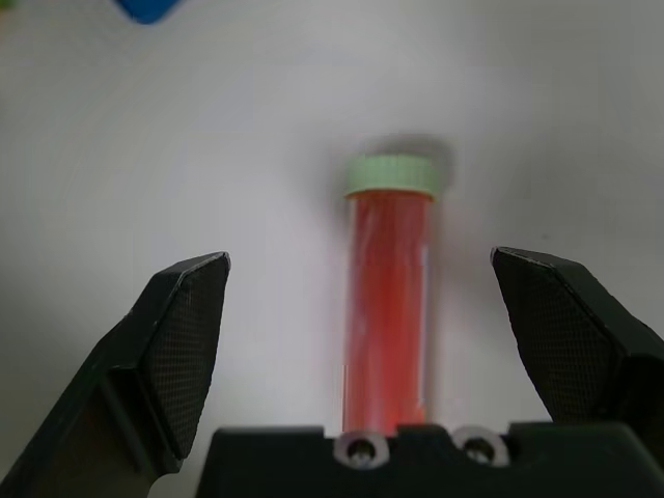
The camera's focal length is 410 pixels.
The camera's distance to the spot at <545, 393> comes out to eight centimetres.
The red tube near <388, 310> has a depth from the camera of fourteen centimetres.
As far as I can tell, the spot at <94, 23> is twenty-one centimetres from the camera.
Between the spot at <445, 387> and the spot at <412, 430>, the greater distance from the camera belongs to the spot at <445, 387>.
